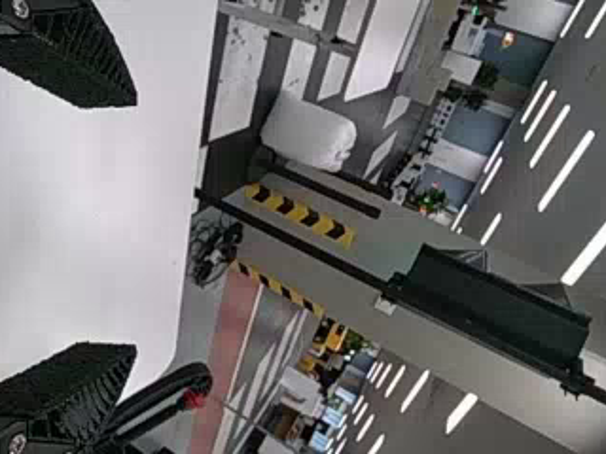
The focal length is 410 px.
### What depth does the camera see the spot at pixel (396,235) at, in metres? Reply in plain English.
The depth of the spot at pixel (396,235) is 2.78 metres.

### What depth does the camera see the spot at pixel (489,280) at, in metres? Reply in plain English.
The depth of the spot at pixel (489,280) is 1.74 metres.

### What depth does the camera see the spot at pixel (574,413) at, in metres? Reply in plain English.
The depth of the spot at pixel (574,413) is 2.50 metres.

